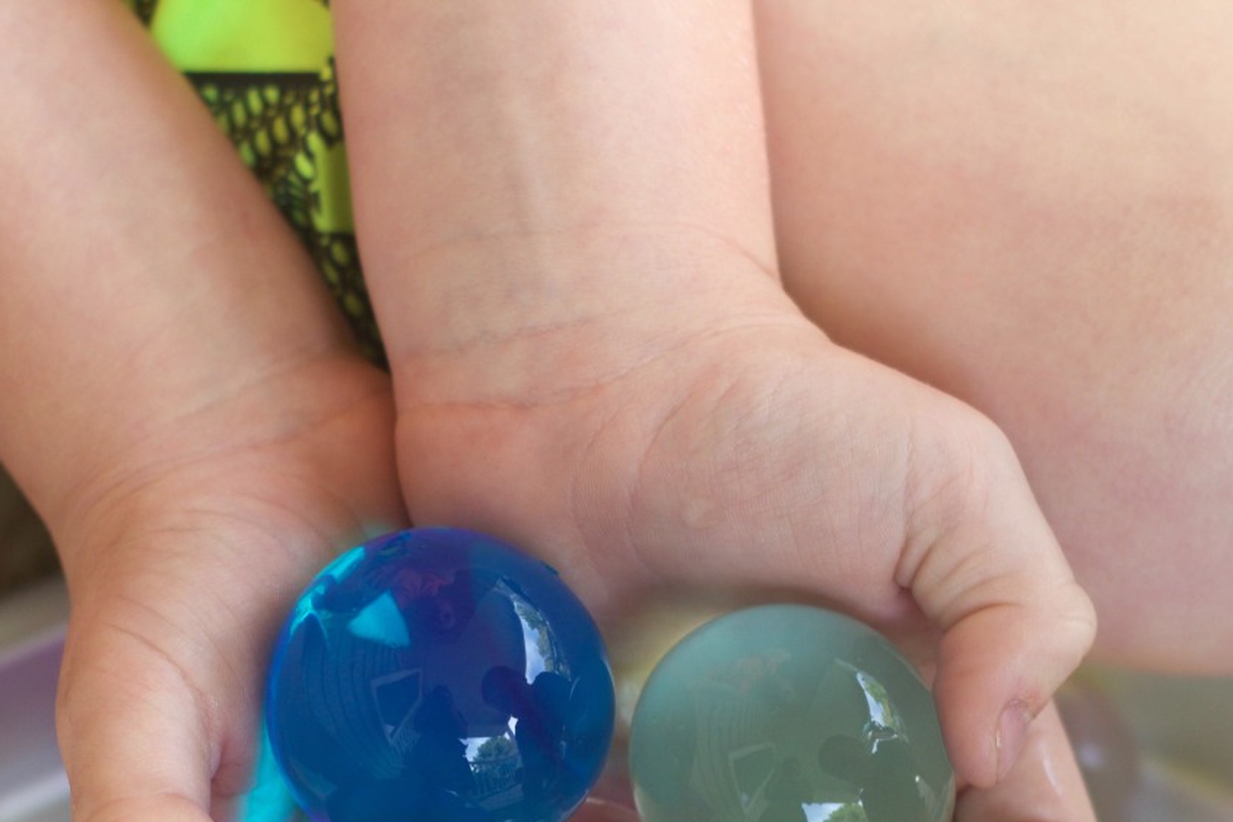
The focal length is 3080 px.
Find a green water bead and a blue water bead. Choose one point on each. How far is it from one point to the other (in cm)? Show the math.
Green water bead: pixel (790, 767), depth ≈ 34.5 cm
Blue water bead: pixel (442, 695), depth ≈ 34.8 cm
Offset in the image plane ≈ 4.0 cm
Depth offset = 34.8 - 34.5 = 0.3 cm
Straight-line distance = sqrt(offset in the image plane^2 + depth offset^2) = sqrt(4.0^2 + 0.3^2) = 4.0 cm
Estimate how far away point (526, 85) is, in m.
0.381
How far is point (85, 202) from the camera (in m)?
0.399
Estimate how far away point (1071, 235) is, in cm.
39.7
